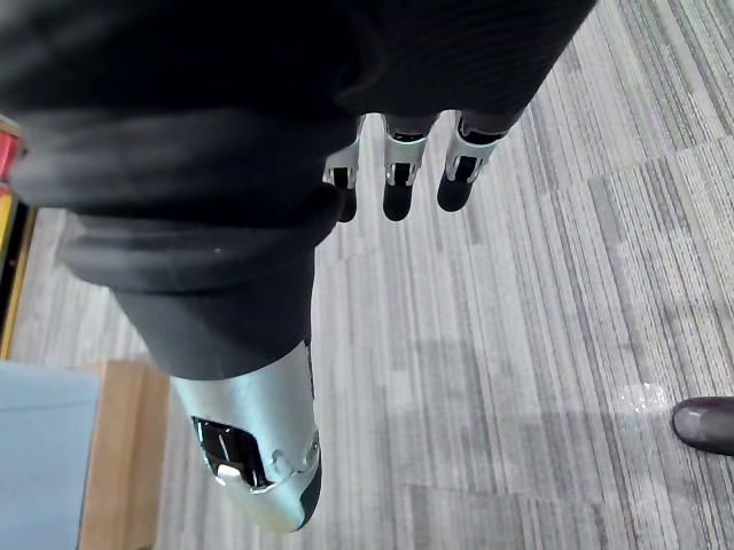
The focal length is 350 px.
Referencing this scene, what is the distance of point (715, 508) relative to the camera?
1.363ft

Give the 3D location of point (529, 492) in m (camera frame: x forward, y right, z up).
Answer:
(0.525, 0.257, -0.308)

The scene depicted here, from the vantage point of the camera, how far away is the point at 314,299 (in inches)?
33.49

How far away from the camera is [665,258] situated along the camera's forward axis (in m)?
0.51

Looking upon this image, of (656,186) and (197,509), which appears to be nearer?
(656,186)

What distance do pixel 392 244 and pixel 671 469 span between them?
55.8 centimetres

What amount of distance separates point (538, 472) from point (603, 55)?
28.21 inches

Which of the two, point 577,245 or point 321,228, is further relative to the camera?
point 577,245

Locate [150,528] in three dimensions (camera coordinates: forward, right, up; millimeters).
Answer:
(1005, -600, -699)

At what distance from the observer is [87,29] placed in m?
0.04

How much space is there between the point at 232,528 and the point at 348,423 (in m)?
0.43

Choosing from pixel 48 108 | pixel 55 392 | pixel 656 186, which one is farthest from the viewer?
pixel 55 392

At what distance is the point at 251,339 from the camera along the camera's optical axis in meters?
0.06

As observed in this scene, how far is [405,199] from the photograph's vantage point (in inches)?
7.48

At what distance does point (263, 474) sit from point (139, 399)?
121.2 cm

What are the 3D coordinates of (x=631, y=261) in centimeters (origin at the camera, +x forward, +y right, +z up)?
(52.4, 40.9, 3.9)

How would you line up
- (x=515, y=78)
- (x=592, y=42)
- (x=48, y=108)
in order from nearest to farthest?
(x=48, y=108)
(x=515, y=78)
(x=592, y=42)

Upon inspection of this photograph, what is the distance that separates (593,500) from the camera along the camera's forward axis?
0.48 m

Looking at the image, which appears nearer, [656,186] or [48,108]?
[48,108]

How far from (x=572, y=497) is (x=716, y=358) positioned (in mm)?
267

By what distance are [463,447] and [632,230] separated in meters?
0.43

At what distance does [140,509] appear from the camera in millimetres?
993

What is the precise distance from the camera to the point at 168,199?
0.04 meters
